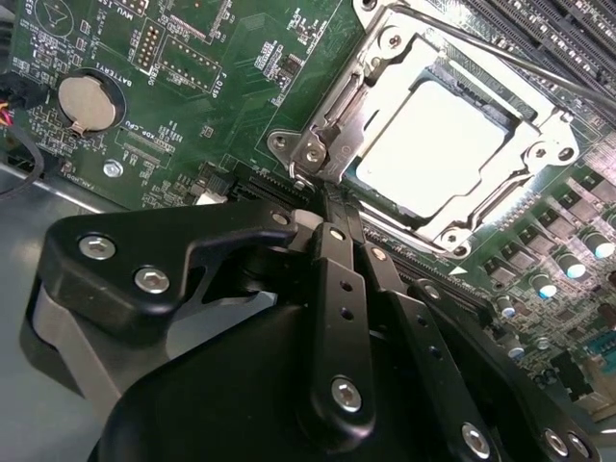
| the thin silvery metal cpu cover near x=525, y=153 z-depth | 139 millimetres |
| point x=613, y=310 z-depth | 185 millimetres |
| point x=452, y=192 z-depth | 148 millimetres |
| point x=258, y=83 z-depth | 134 millimetres |
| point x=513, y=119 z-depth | 134 millimetres |
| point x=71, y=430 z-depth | 246 millimetres |
